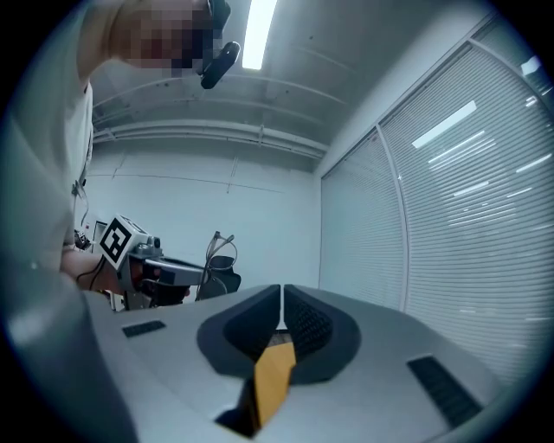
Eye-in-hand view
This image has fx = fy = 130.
Query: Report the depth value at pixel 215,127. Give it in m. Number only.
Result: 1.46
Query: Order pixel 261,271 and pixel 275,196 by distance to the camera: which is closest?
Result: pixel 261,271
Query: What's nearer the camera in this picture, pixel 289,198 or pixel 389,158?
Result: pixel 389,158
Query: What's the 3D distance pixel 289,198 to pixel 261,271, in m? Number only.
Result: 1.13
Query: What's the depth of pixel 226,260 in this frame, in m? Number only.
Result: 1.31
